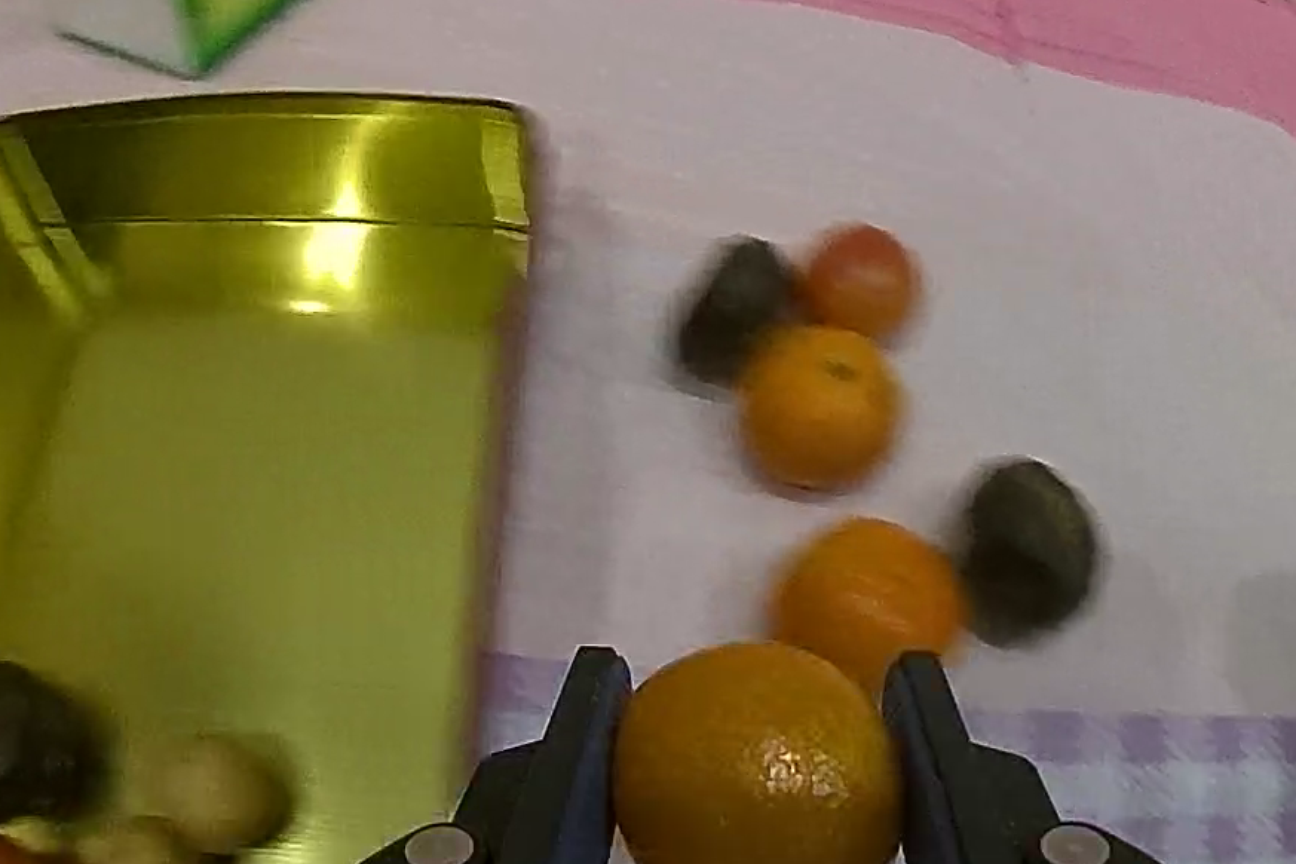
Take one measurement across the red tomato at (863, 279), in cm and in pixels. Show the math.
Physical span ≈ 2.9 cm
Opposite edges: (805, 261), (916, 296)
Span in pixels = sqrt((916 - 805)^2 + (296 - 261)^2) = 116 px
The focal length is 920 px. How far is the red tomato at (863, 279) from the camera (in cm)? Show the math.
Depth = focal length * physical span / span in pixels = 920 * 2.9 / 116 = 23.0 cm
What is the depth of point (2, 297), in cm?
19.9
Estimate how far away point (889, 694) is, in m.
0.11
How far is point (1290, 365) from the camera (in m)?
0.27
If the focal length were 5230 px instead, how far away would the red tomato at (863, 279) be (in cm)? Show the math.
Depth = focal length * physical span / span in pixels = 5230 * 2.9 / 116 = 130.8 cm
